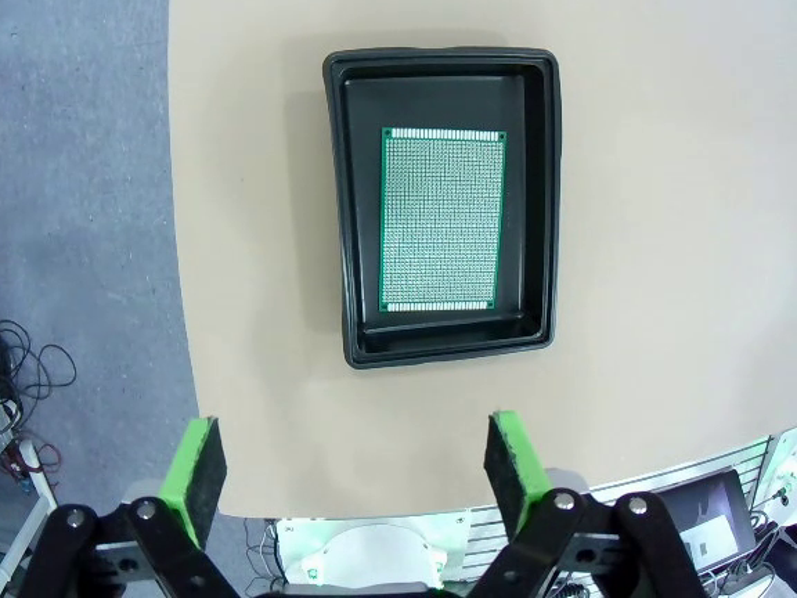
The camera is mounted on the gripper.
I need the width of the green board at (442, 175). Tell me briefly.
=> The width of the green board at (442, 175) is 0.079 meters.
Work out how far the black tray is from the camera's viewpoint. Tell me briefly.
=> The camera is separated from the black tray by 0.290 meters.
